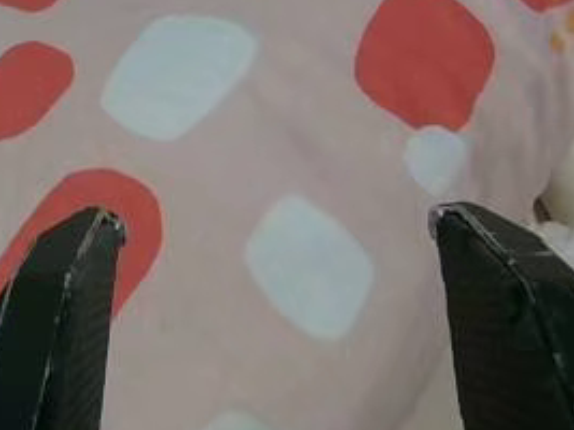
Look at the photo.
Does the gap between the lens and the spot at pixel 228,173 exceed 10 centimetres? yep
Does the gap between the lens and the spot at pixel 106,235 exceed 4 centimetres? yep
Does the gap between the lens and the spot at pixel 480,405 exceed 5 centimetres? yep
